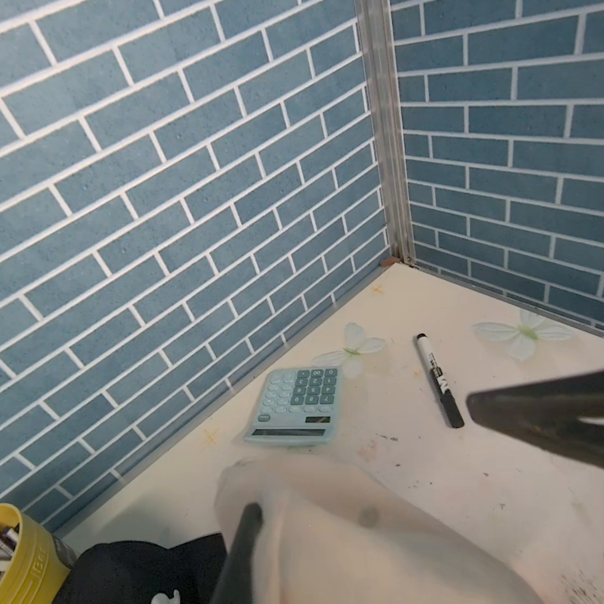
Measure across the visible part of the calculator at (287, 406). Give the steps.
True span ≈ 11.6 cm
Endpoints: (258, 406), (338, 406)
Span in pixels = 338 − 258 = 80 px
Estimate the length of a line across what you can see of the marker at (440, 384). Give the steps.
True span ≈ 13.6 cm
Endpoints: (420, 333), (458, 427)
Span in pixels = √((458 − 420)² + (427 − 333)²) = 101 px
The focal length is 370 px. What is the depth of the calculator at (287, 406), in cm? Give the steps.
Depth = focal length × true span / span in pixels = 370 × 11.6 / 80 = 53.6 cm
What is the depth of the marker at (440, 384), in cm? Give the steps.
Depth = focal length × true span / span in pixels = 370 × 13.6 / 101 = 49.8 cm
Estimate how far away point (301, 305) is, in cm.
68.8
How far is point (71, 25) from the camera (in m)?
0.375
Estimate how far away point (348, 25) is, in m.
0.544
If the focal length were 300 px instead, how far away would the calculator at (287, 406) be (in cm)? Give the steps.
Depth = focal length × true span / span in pixels = 300 × 11.6 / 80 = 43.5 cm
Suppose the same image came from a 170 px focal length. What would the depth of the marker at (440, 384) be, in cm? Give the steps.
Depth = focal length × true span / span in pixels = 170 × 13.6 / 101 = 22.9 cm
